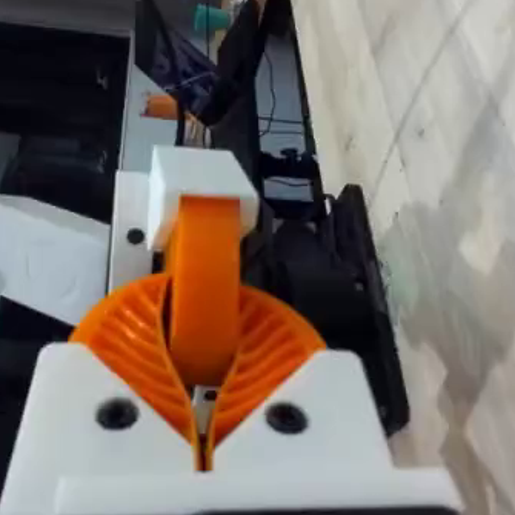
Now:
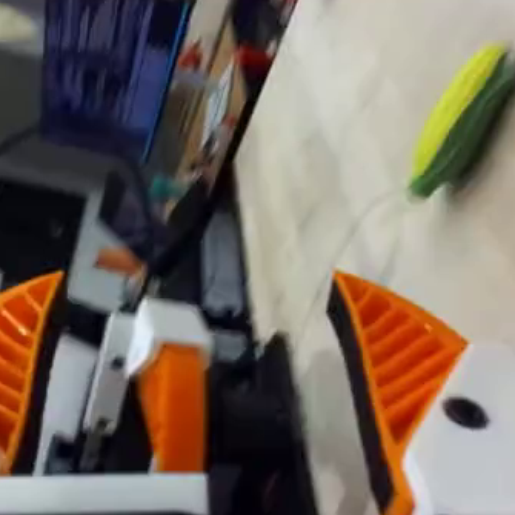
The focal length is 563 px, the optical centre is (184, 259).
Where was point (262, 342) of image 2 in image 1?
[330, 196]
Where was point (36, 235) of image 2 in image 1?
[80, 90]
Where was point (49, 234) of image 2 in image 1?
[98, 85]
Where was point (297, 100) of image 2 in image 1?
out of view
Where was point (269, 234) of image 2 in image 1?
[334, 59]
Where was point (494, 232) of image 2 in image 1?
out of view
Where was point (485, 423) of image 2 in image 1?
on the gripper
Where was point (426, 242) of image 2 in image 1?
out of view
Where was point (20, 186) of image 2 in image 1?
[57, 37]
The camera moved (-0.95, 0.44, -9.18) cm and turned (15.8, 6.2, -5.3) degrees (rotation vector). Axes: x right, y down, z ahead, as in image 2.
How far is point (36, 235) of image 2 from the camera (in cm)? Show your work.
Same point in image 1: (80, 90)
Lens distortion: small
With the camera's turn undone = (80, 90) rotated by (-15.8, -6.2, 5.3) degrees = (30, 237)
Shift in x = 30 - 36 = -6 px, too small to triangulate
Estimated depth ~ 411.0 cm
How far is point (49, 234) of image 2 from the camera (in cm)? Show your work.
Same point in image 1: (98, 85)
Lens distortion: small
With the camera's turn undone = (98, 85) rotated by (-15.8, -6.2, 5.3) degrees = (49, 234)
Shift in x = 49 - 49 = 0 px, too small to triangulate
Estimated depth ~ 413.8 cm
